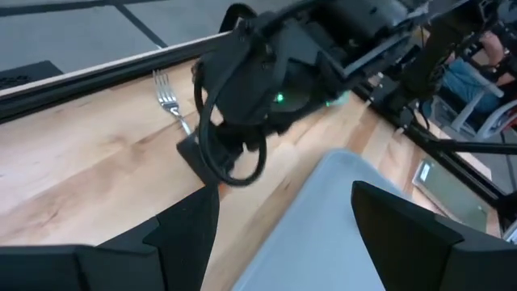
Relative to the gripper, how far over to the left or right is the fork (millimeters)?
=> The left-right offset of the fork with respect to the end effector is 156 millimeters to the left.
What is the projected distance from the fingertips to the fork along the approach direction (millimeters)?
=> The fingertips would draw level with the fork after a forward move of 307 millimeters.
